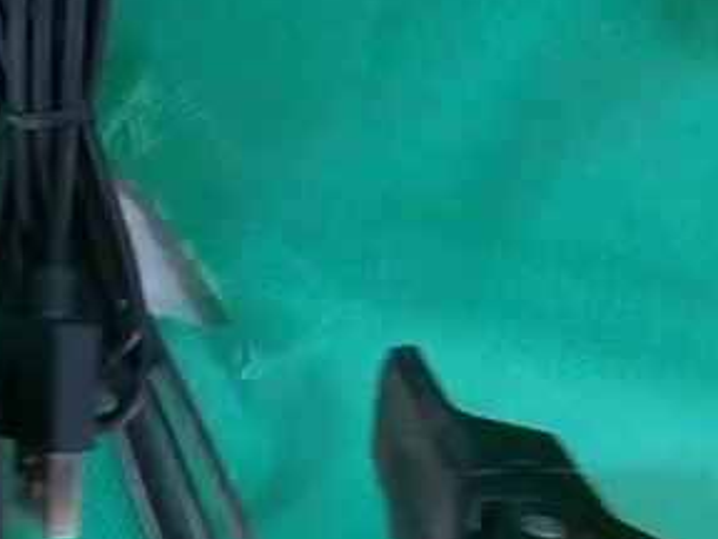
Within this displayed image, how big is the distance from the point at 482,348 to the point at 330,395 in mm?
32

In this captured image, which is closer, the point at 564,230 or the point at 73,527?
the point at 73,527

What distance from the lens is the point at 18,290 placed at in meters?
0.140

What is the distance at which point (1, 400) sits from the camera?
0.468 feet

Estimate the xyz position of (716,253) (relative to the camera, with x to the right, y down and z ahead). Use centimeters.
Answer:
(6.7, -0.2, 23.3)

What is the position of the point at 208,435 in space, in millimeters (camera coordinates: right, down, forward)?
(-24, 26, 168)

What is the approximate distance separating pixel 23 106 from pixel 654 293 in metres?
0.132

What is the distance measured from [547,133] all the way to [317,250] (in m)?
0.051

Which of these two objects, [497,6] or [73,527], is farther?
[497,6]

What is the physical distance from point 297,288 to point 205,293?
0.017 metres

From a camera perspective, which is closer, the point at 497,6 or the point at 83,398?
the point at 83,398

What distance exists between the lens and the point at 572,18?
205mm

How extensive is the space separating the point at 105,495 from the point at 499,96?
9.5cm

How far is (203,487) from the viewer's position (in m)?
0.170

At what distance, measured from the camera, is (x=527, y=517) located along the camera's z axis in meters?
0.122

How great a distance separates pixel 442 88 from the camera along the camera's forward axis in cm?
19.0

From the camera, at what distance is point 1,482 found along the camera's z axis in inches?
5.88

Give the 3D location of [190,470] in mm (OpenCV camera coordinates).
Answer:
(-26, 31, 167)

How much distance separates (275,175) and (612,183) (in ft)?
0.233

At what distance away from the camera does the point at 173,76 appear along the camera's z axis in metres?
0.161

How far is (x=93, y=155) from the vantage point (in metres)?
0.144
